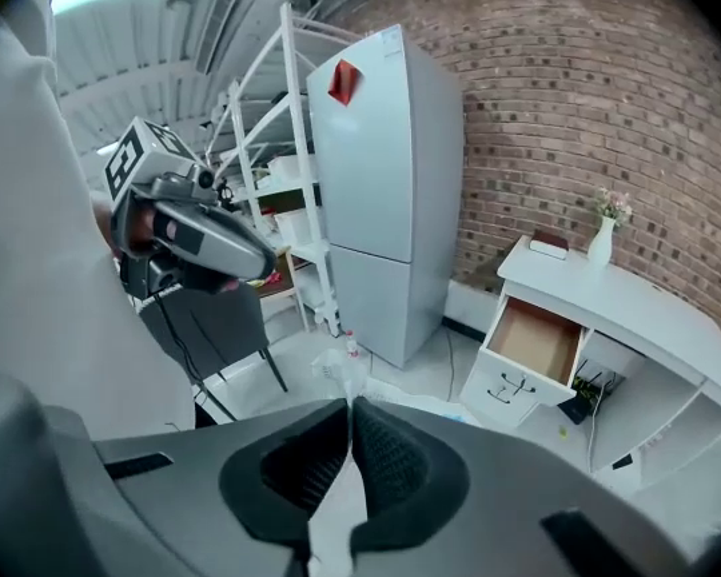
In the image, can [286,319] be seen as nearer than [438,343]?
No

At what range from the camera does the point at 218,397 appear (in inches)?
41.83

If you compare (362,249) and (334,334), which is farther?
(334,334)

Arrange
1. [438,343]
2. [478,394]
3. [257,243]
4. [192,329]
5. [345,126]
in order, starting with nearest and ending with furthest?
[257,243]
[192,329]
[345,126]
[478,394]
[438,343]

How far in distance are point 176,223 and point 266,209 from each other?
7.446 feet

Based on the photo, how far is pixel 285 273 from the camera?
1.532m

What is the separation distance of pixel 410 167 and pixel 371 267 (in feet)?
1.672

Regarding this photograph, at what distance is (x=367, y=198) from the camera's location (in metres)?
0.864

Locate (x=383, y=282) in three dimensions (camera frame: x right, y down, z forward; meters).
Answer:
(0.118, -0.030, 1.016)

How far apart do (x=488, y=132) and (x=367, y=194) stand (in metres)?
0.838

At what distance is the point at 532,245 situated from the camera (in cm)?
76.4

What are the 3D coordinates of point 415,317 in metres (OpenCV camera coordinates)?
(0.307, 0.157, 1.096)

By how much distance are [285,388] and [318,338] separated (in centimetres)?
49.9

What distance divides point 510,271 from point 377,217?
57.8 cm

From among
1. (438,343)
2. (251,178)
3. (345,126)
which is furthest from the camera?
(251,178)

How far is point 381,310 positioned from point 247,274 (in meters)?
0.997

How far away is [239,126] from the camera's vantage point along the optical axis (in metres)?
1.423

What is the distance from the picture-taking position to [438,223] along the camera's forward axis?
0.953 m

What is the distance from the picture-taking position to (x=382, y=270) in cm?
98.6

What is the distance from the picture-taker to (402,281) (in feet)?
3.030

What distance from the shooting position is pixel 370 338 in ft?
4.293

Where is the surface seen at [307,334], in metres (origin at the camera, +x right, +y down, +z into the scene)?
(-0.428, 0.375, 1.588)

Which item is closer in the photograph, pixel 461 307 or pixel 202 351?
pixel 202 351
